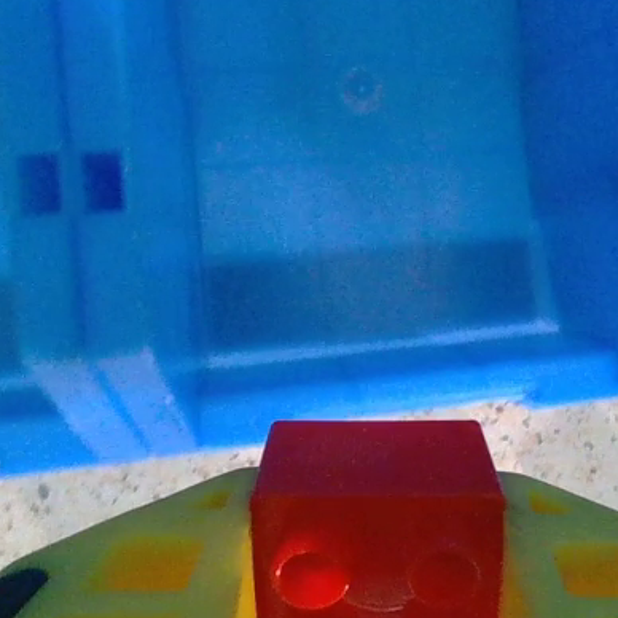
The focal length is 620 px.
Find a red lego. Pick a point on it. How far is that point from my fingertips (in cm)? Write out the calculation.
Where the fingertips would meet: at (377, 508), depth ≈ 9.3 cm
Red lego: at (378, 516), depth ≈ 7.2 cm
Ahead = object depth − fingertip depth = 7.2 − 9.3 = -2.1 cm
Right of the fingertips ≈ 0.0 cm
Down from the fingertips ≈ -0.7 cm
Distance = √(ahead² + right² + down²) = √((-2.1)² + 0.0² + (-0.7)²) = 2.2 cm
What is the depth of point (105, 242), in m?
0.112
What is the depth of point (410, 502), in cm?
7.1
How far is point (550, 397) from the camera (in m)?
0.189
